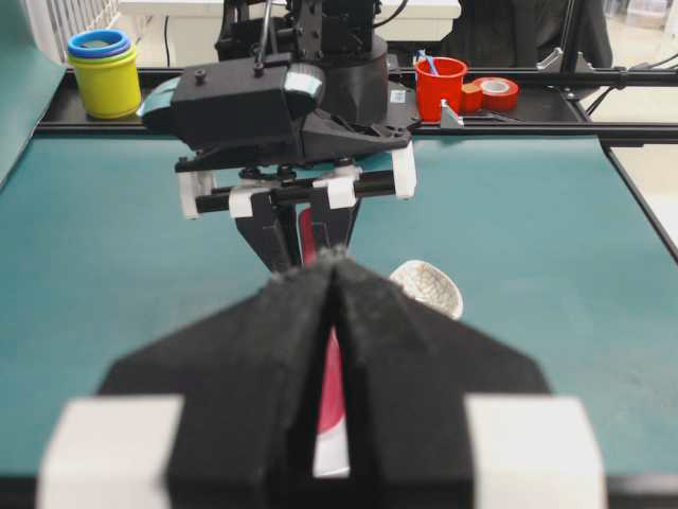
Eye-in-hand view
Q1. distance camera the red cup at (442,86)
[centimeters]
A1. 83.4 cm.

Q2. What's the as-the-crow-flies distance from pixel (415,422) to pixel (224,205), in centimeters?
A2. Approximately 36.6 cm.

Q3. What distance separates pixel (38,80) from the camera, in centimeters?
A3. That's 85.5 cm.

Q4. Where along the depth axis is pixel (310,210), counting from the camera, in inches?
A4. It's about 15.9 in away.

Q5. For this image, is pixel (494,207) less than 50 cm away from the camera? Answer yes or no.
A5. No

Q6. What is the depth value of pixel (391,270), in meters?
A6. 0.608 m or so.

